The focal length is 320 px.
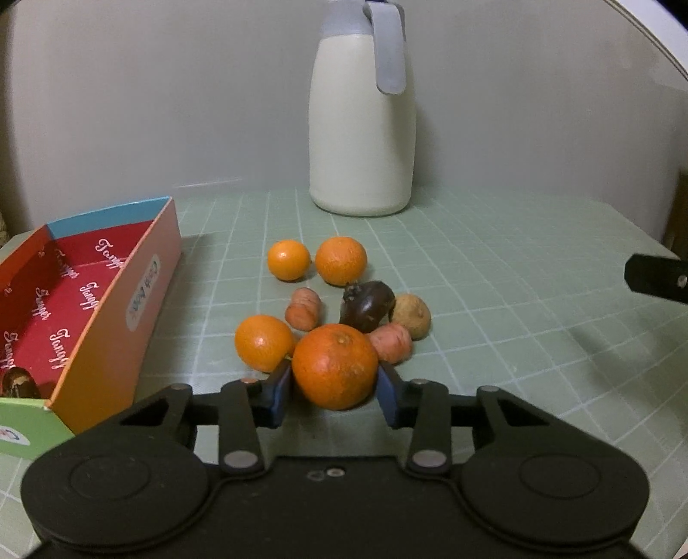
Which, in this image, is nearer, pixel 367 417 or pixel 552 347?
pixel 367 417

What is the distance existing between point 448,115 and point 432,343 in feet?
1.388

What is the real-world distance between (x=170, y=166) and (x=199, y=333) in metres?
0.373

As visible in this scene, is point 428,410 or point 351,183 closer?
point 428,410

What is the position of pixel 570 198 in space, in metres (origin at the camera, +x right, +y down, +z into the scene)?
(0.487, -0.198, 0.523)

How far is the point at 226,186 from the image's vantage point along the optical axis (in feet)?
1.540

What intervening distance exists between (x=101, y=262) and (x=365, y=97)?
1.056 feet

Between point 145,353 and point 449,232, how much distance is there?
31.3 centimetres

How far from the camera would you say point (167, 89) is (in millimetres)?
365

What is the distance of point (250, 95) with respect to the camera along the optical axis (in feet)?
1.300

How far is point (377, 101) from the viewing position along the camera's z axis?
0.283 meters

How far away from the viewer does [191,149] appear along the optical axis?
42.7cm

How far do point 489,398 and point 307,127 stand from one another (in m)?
0.458

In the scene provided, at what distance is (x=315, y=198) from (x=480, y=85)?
0.355 meters

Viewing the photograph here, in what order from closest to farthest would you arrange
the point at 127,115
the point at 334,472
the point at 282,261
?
1. the point at 334,472
2. the point at 282,261
3. the point at 127,115

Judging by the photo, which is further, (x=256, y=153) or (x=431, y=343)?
(x=256, y=153)

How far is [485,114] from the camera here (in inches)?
17.49

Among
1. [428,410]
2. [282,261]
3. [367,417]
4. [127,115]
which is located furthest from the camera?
[127,115]

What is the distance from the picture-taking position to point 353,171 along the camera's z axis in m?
0.330

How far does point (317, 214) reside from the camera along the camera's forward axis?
1.223 ft

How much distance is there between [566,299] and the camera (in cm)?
23.4

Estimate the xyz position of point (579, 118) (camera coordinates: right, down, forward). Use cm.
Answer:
(49.8, -36.1, 44.6)

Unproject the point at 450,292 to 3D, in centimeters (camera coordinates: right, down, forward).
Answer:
(8.8, 0.0, 24.3)
